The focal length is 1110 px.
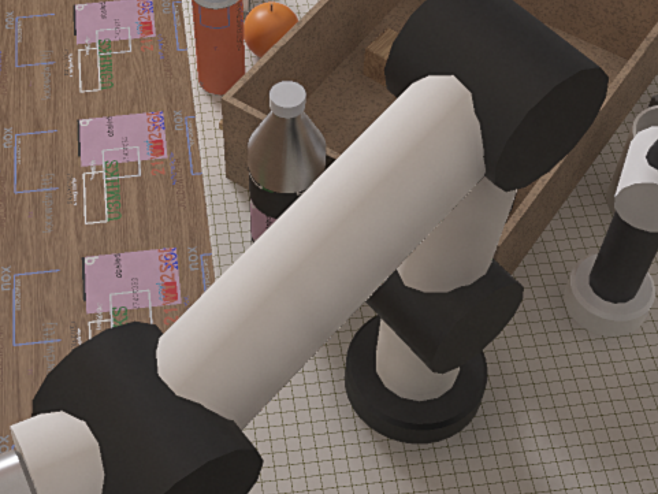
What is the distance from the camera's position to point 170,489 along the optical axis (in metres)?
0.581

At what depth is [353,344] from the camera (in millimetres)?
1000

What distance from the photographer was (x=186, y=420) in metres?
0.604

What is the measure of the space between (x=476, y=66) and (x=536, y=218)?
15.82 inches

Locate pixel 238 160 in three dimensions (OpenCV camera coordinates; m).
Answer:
(-0.091, -0.087, 1.114)

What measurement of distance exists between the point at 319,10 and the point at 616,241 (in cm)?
38.1

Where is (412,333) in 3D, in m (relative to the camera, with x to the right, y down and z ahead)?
(0.063, 0.066, 0.853)

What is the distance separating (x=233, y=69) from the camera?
1.188 meters

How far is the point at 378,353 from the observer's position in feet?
3.178

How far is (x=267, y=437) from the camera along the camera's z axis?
0.981 metres

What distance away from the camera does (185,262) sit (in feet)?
6.698

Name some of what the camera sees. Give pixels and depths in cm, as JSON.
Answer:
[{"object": "can", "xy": [218, 32], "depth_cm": 113.8}]

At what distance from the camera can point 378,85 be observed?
1.232m

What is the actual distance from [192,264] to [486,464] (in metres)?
1.143

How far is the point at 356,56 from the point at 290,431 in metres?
0.470
